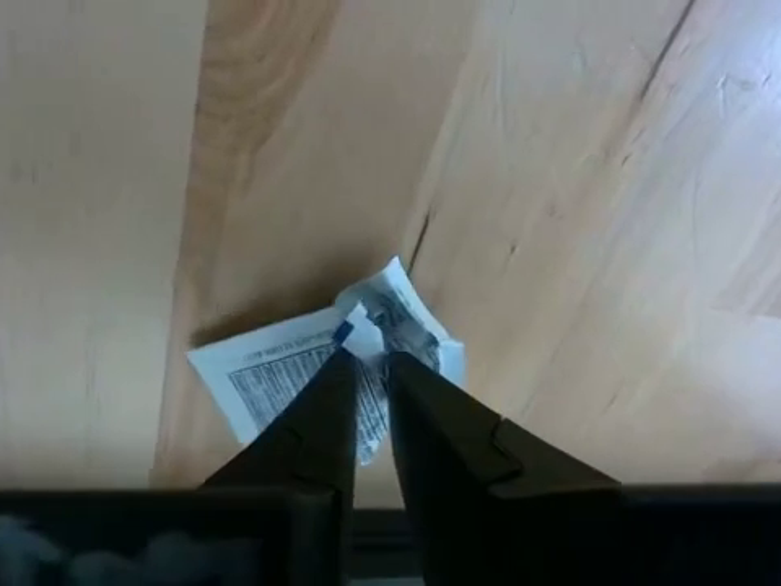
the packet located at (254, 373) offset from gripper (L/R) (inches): left 1
